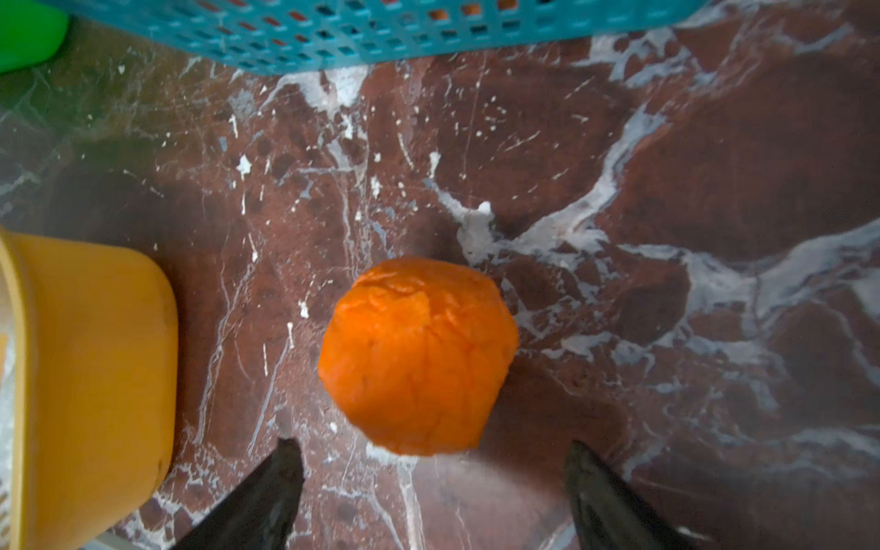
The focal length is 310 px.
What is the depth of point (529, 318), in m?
0.12
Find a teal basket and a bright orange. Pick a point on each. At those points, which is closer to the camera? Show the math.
Teal basket: at (270, 37), depth ≈ 11.2 cm
Bright orange: at (420, 338), depth ≈ 7.8 cm
Compare the depths: 7.8 < 11.2
Closer to the camera: bright orange
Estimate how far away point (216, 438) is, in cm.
17.3
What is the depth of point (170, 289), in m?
0.18
